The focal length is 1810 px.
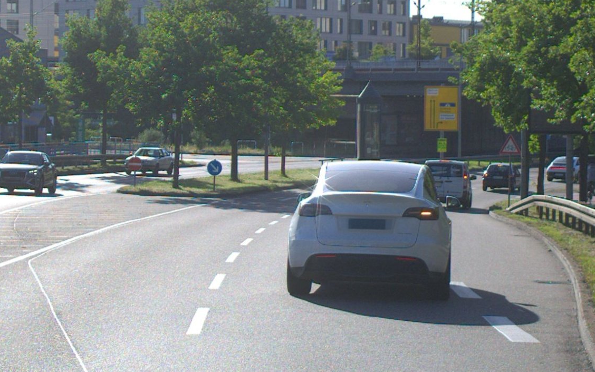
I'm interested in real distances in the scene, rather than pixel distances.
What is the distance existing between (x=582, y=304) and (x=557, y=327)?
12.1 feet

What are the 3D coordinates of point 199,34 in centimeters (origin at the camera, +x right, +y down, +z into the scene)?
(-385, -587, 7053)

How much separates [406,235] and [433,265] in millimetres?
447

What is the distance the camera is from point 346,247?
20051 millimetres

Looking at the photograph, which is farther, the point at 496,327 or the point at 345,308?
the point at 345,308

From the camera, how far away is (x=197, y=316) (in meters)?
18.6

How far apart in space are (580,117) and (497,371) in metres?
33.4

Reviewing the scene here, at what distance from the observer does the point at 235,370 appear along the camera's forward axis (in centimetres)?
1373

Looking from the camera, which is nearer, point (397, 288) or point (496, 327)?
point (496, 327)

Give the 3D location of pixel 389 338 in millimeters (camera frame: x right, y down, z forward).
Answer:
(850, 1401, 16760)

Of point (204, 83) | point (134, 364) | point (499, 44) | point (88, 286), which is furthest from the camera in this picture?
point (204, 83)

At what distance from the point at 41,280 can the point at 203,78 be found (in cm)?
4716

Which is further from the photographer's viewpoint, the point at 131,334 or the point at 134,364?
the point at 131,334

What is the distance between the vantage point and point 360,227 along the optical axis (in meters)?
20.2

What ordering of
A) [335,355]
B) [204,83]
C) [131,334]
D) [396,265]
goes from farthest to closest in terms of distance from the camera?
1. [204,83]
2. [396,265]
3. [131,334]
4. [335,355]

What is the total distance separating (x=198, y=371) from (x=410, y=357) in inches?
85.3

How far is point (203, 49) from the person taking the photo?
71137 mm

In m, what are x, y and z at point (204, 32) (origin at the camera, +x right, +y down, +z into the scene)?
(-3.67, -6.00, 71.11)

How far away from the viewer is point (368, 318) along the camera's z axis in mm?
19031

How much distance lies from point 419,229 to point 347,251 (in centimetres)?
83

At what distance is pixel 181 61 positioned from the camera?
70876mm

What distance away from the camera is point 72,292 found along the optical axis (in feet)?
71.1

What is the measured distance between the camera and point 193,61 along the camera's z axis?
70.2 metres
